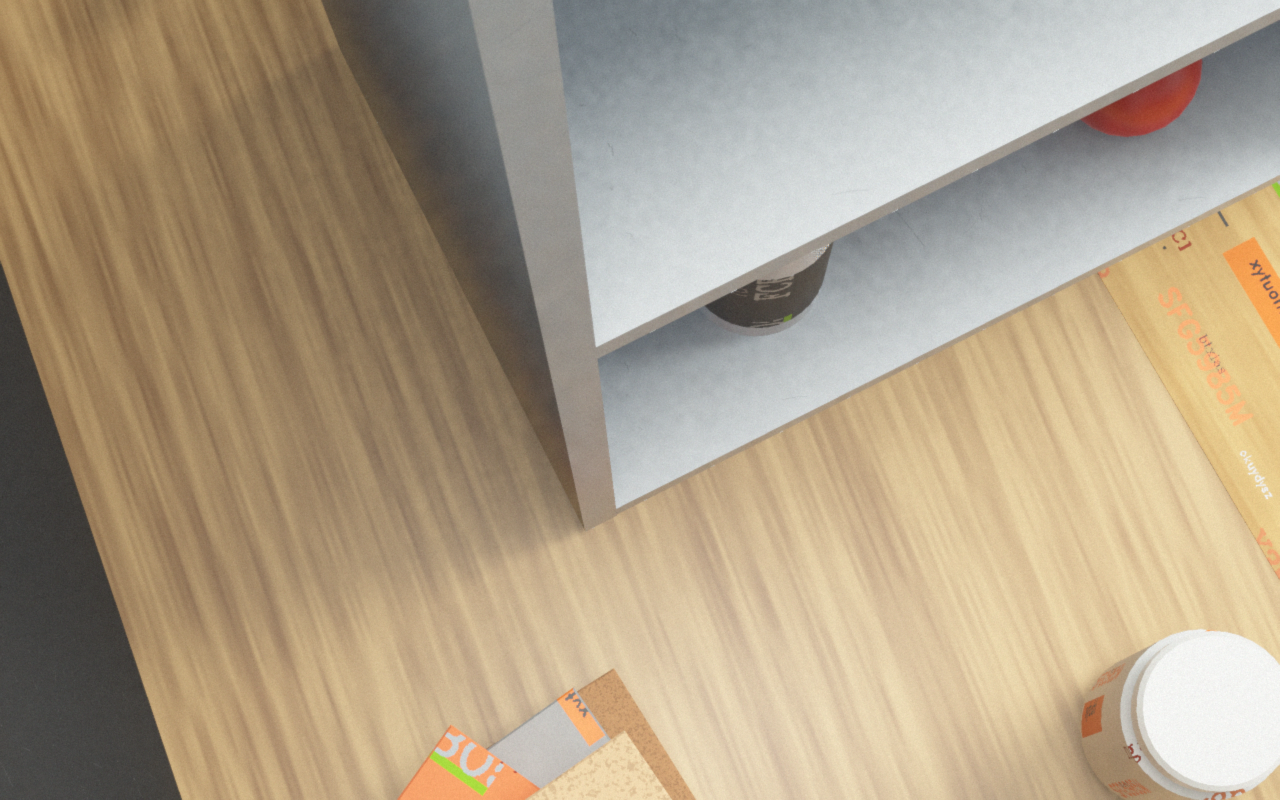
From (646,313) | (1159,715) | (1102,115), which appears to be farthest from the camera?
(1102,115)

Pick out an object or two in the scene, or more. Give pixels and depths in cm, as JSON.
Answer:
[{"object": "jar", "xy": [1185, 719], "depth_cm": 85.2}]

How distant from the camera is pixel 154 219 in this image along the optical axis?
1.012 meters

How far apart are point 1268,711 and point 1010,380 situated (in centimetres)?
20.1

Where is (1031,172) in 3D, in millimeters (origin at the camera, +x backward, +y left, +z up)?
(-996, -168, 98)

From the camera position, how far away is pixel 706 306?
3.176 feet

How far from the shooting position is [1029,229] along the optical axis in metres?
0.991

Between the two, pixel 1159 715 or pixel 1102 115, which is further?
pixel 1102 115

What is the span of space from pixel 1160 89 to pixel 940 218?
0.107 meters

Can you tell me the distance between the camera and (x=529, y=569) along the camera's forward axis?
3.211 feet

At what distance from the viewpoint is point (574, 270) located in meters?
0.588

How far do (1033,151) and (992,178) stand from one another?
0.022 meters

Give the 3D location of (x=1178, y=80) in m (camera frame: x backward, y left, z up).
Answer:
(-0.954, -0.222, 0.131)

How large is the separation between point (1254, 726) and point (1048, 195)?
0.843 ft

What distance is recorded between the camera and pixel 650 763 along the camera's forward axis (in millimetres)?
923

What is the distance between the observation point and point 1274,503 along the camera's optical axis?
98.1cm

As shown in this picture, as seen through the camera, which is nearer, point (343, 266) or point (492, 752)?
point (492, 752)

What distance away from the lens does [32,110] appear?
102.3cm
